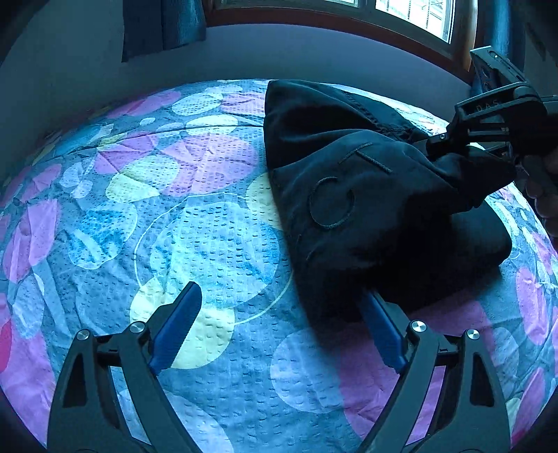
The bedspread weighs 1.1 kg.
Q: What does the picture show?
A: A dark piece of fabric lies on a colourful patterned bedspread near a window, with a gripper's jaws in the foreground and another gripper holding the fabric at the right.
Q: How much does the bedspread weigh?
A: 1.1 kg
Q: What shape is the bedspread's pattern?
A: Overlapping circles
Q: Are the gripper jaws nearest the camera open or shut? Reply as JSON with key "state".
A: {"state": "open"}
Q: Give me the depth of the dark garment located at 348,194. Write numbers in words.
A: twelve centimetres
Q: Tell me the distance between the camera and the spot at pixel 241,155. Write numbers in words.
A: twenty-seven centimetres
Q: Which sits closer to the camera, the pale wall located at 243,52 or the quilted bedspread located at 195,223, in this frame?
A: the quilted bedspread
Q: distance between the quilted bedspread located at 195,223 and the dark garment located at 348,194? Write numbers in words.
A: fourteen centimetres
